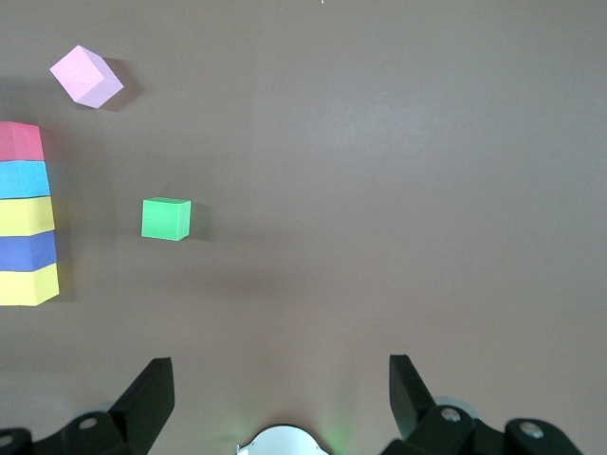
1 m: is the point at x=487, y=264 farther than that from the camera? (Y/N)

N

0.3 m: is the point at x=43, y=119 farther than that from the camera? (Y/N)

Y

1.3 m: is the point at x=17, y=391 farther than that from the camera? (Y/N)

N

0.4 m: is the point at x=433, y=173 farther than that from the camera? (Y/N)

Y

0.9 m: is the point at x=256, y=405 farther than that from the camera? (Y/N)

N

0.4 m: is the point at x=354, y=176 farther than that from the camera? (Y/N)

Y

